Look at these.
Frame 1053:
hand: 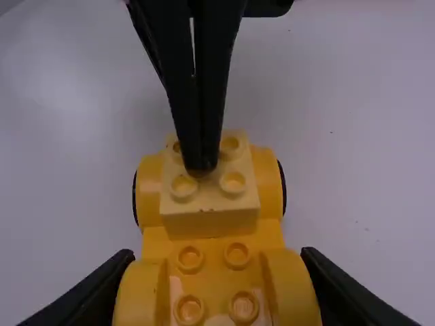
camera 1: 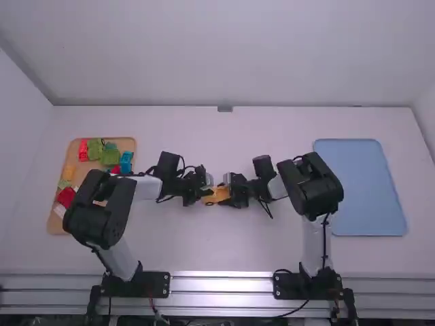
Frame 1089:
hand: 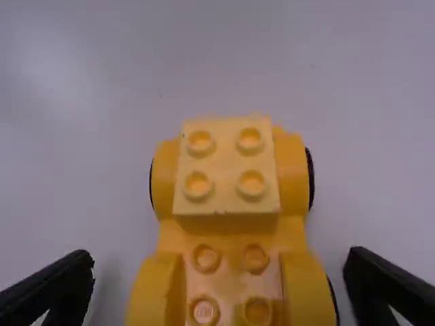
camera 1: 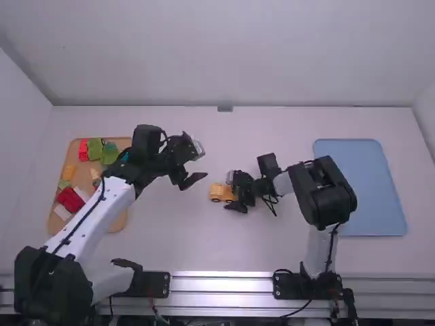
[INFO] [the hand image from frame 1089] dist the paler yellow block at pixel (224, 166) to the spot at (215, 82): 94 mm
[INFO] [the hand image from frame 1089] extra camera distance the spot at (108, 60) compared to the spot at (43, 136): 32 mm
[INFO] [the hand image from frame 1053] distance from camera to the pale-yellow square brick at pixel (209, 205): 87 mm
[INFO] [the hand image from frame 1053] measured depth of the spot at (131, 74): 215 mm
